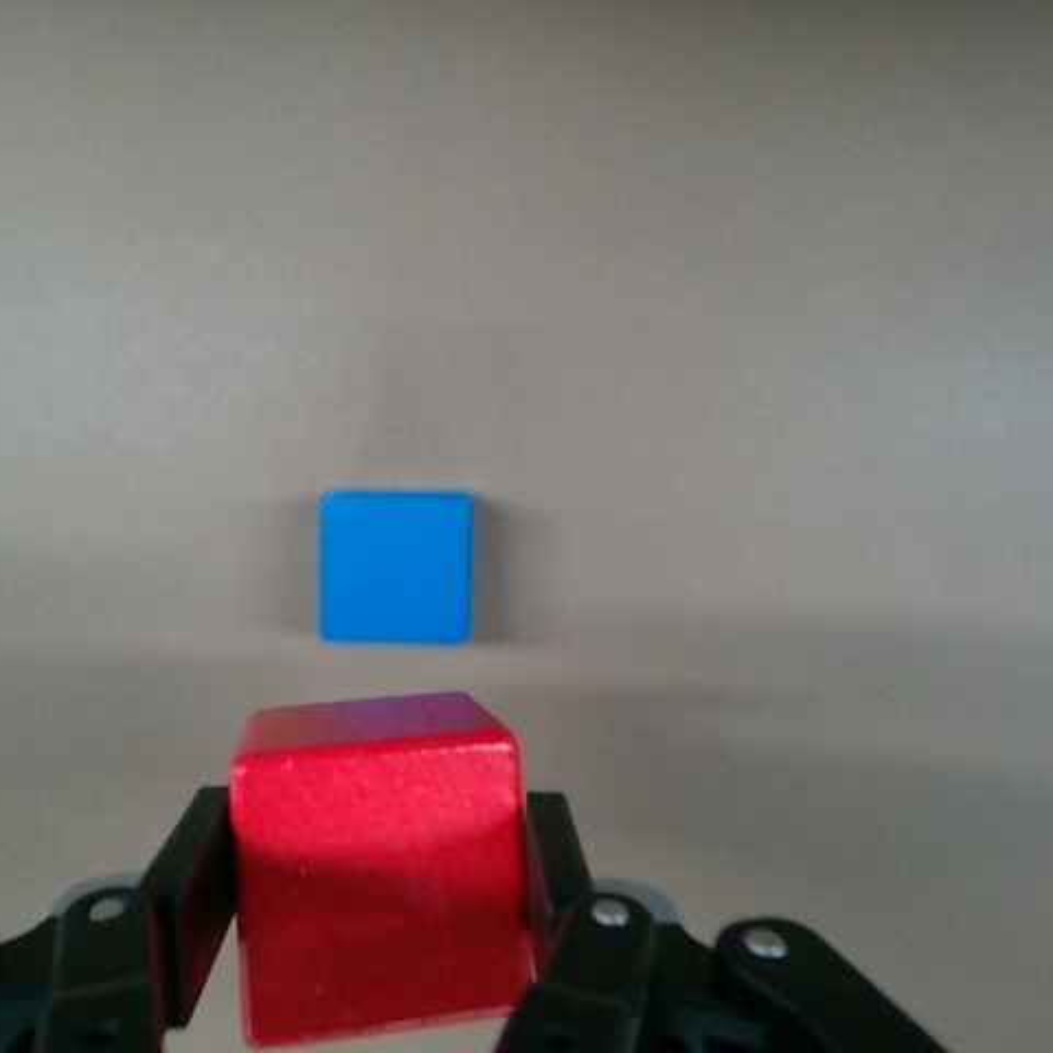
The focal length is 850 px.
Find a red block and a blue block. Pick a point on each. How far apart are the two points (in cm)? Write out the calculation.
Red block: pixel (378, 889), depth ≈ 14.7 cm
Blue block: pixel (393, 569), depth ≈ 25.8 cm
Offset in the image plane ≈ 5.1 cm
Depth offset = 25.8 − 14.7 = 11.1 cm
Total distance = √(offset in the image plane² + depth offset²) = √(5.1² + 11.1²) = 12.2 cm
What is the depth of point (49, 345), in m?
0.33
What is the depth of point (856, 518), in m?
0.31
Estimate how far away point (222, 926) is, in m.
0.14
